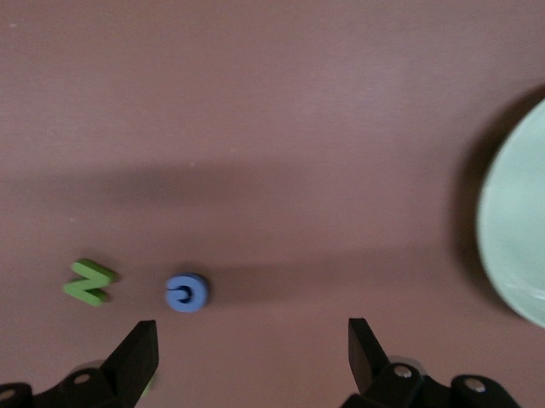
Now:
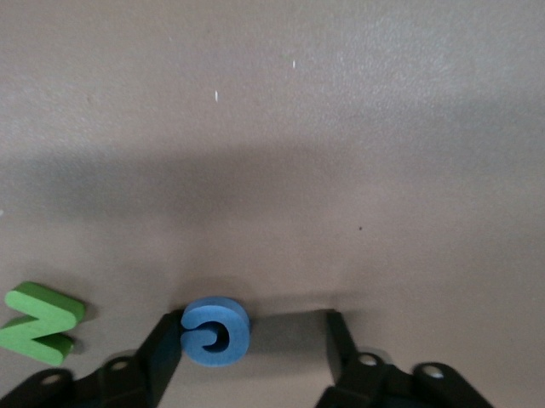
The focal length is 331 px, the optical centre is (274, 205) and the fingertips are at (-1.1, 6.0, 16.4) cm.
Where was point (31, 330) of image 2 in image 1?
[83, 285]
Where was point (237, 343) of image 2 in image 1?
[198, 299]
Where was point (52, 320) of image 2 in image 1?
[96, 280]
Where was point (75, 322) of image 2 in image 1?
[108, 282]
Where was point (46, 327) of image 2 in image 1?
[92, 284]
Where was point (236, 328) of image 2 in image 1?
[197, 290]
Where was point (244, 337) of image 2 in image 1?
[202, 294]
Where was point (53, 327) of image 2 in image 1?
[96, 284]
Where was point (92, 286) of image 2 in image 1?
[120, 263]
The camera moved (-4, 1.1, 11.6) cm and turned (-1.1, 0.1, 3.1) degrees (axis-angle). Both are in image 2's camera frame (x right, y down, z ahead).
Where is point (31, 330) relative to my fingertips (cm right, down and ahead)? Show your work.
In image 1: (83, 285)
Lens distortion: small
Without the rotation = (83, 285) rotated by (1.1, -0.1, -3.1) degrees = (88, 289)
Disparity in x = 88 - 31 = 57 px
Pixels from centre = 88 - 274 = -186 px
Depth = (focal length · move right - pixels from centre · move ahead) / disparity = (331 · (-4) - (-186) · 11.6) / 57 = (-1324 - (-2157.6)) / 57 = 833.6 / 57 = 14.6 cm
Right of the camera ≈ -10.9 cm
Down from the camera ≈ 5.6 cm
From the fingertips = (right, down, depth) - fingertips = (-10.9, 5.6, 14.6) - (-1.1, 6.0, 16.4) = (-9.8, -0.4, -1.8) cm
Between the fingers? no
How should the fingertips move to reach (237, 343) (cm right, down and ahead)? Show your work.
In image 1: (198, 299)
Lens distortion: small
Without the rotation = (198, 299) rotated by (1.1, -0.1, -3.1) degrees = (203, 296)
Disparity in y = 296 - 343 = -47 px
Pixels from centre = 296 - 205 = 91 px
Depth = (focal length · move down - pixels from centre · move ahead) / disparity = (331 · 1.1 - 91 · 11.6) / (-47) = (364.1 - 1055.6) / (-47) = -691.5 / (-47) = 14.7 cm
Right of the camera = (x - centre x) · depth / focal length = (237 - 274) · 14.7 / 331 = -1.6 cm
Down from the camera = (y - centre y) · depth / focal length = (343 - 205) · 14.7 / 331 = 6.1 cm
From the fingertips = (right, down, depth) - fingertips = (-1.6, 6.1, 14.7) - (-1.1, 6.0, 16.4) = (-0.5, 0.1, -1.7) cm
Between the fingers? yes
